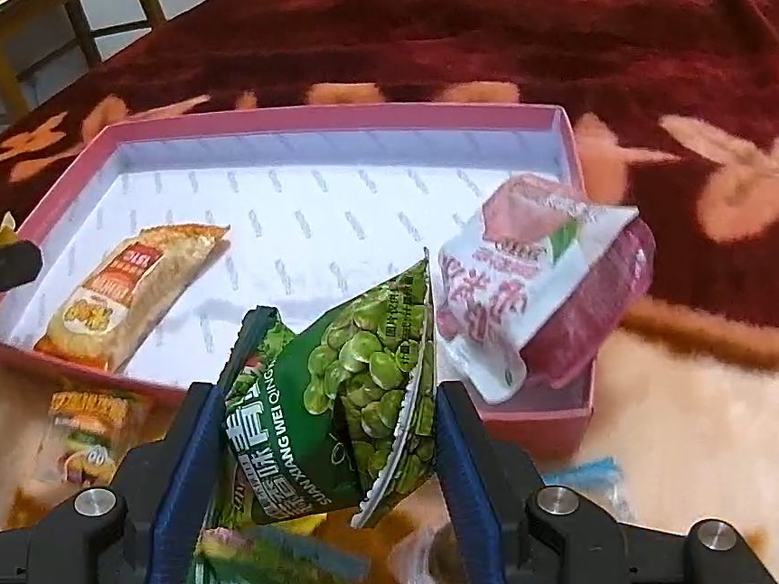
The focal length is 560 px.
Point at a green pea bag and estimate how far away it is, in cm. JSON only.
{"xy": [331, 410], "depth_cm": 10.2}
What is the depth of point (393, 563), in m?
0.149
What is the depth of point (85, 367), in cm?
19.7
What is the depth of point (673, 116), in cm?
30.6
